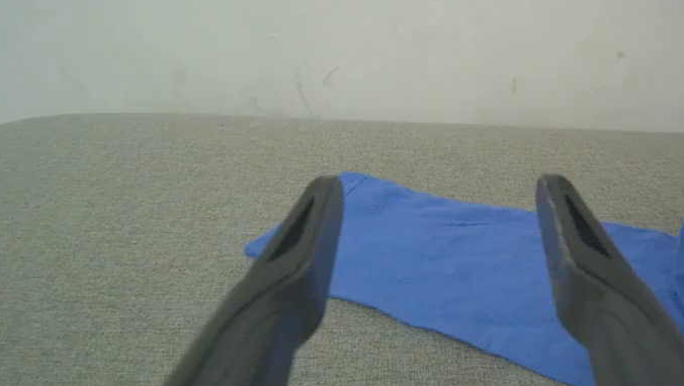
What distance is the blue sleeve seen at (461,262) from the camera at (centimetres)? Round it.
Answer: 29 cm, roughly.
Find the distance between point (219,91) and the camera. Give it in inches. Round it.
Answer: That's 26 in.
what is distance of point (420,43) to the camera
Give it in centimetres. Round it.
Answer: It's roughly 57 cm from the lens.
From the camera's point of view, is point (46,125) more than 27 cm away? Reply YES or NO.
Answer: YES.
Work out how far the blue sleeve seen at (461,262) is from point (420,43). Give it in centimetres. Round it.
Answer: About 35 cm.
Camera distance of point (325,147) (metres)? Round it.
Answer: 0.43 m, roughly.
